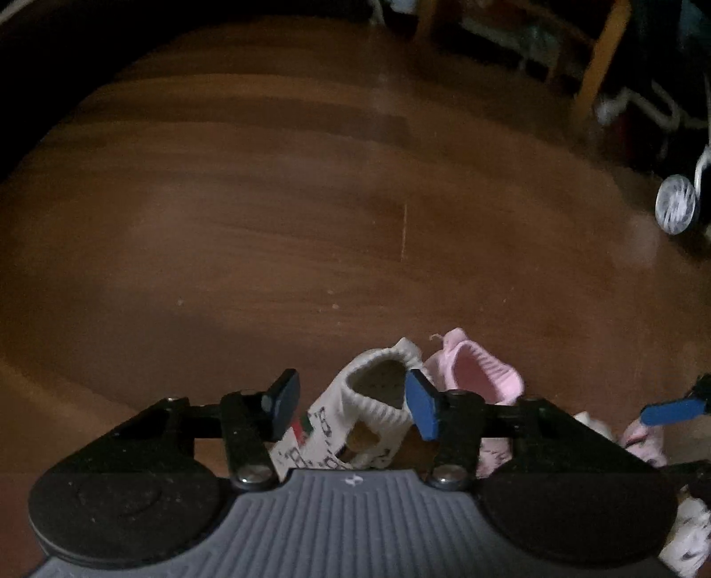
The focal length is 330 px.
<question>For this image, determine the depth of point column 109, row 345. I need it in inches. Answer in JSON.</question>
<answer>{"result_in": 8.3}</answer>
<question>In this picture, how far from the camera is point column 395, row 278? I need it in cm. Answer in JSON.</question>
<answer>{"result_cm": 28.0}</answer>
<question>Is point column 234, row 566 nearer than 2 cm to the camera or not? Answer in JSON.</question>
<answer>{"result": false}</answer>
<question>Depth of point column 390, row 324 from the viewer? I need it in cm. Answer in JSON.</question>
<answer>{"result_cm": 25.8}</answer>
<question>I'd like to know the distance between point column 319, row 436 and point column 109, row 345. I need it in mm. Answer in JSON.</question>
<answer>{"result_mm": 186}</answer>
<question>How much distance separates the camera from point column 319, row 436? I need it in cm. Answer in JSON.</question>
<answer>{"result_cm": 15.6}</answer>
